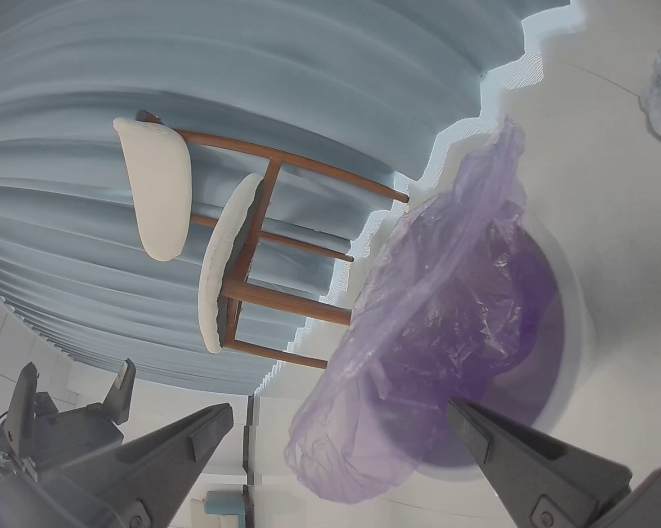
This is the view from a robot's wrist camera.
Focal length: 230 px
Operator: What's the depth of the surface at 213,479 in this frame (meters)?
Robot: 2.001
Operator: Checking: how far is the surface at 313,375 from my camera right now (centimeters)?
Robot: 104.0
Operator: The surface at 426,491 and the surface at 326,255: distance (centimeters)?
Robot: 77.7
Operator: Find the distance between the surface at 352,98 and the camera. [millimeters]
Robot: 487
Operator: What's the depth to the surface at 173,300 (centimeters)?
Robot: 100.3
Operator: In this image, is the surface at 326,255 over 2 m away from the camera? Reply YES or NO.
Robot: NO
